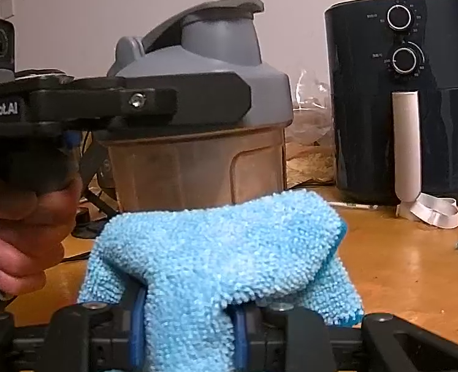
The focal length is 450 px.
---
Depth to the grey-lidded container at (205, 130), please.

17.1cm

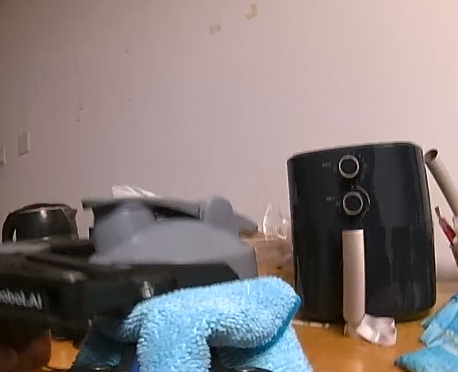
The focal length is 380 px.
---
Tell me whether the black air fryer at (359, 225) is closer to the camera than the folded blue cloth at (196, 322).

no

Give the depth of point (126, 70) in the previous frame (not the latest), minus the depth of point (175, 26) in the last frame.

-108.3cm

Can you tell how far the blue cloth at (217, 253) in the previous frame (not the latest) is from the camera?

11.0cm

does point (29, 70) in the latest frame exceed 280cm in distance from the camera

no

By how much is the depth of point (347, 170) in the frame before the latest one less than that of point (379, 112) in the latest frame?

33.6cm

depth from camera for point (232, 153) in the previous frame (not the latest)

18.5cm

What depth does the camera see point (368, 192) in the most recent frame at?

57.6cm

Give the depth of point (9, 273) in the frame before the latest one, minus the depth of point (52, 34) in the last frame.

-135.5cm

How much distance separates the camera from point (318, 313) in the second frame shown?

61.0cm

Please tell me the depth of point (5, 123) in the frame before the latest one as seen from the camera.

14.6cm

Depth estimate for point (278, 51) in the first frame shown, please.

110.3cm

